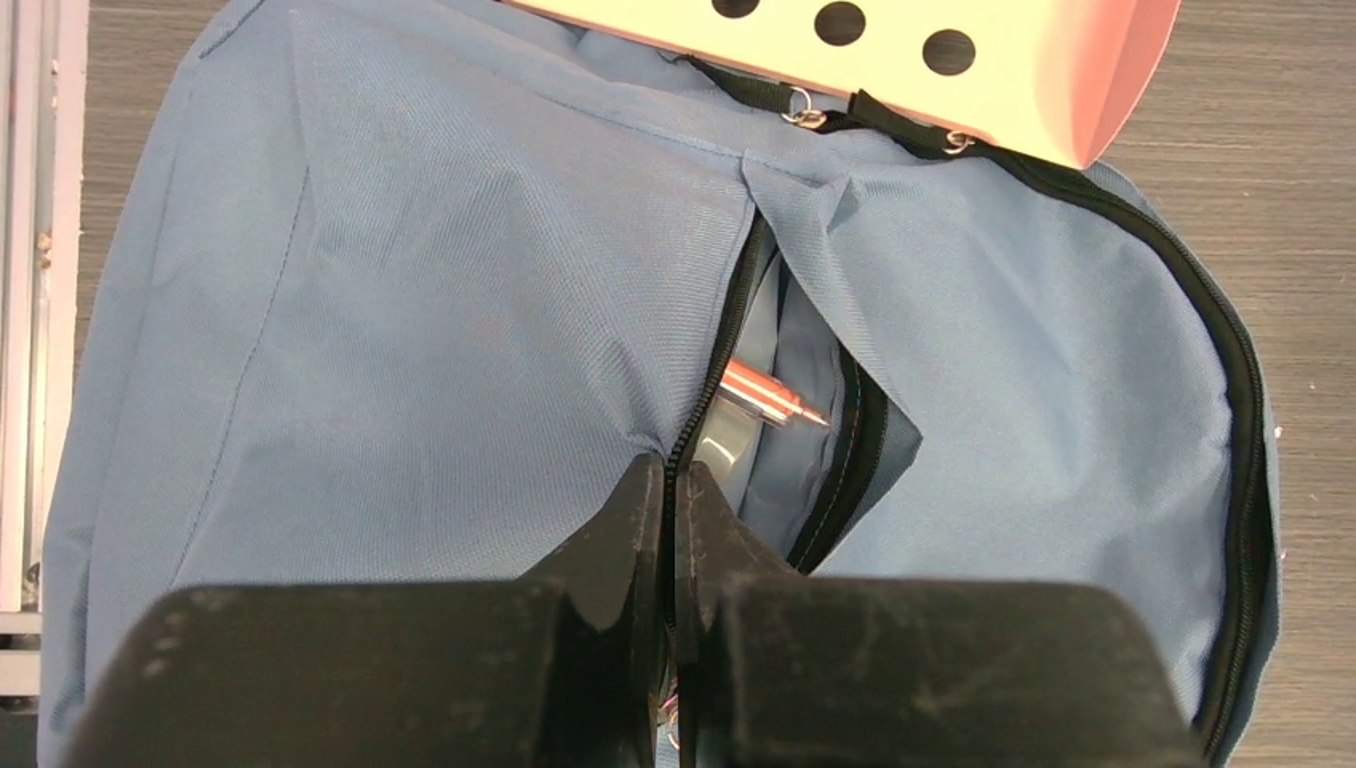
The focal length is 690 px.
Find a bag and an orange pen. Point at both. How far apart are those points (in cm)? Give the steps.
Bag: at (467, 215), depth ≈ 22.5 cm
Orange pen: at (750, 388), depth ≈ 23.4 cm
Gap in the image plane ≈ 10.9 cm
Depth gap = 23.4 − 22.5 = 0.9 cm
Total distance = √(gap in the image plane² + depth gap²) = √(10.9² + 0.9²) = 10.9 cm
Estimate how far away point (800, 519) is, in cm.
24.7
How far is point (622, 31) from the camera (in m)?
0.276
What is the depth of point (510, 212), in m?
0.223
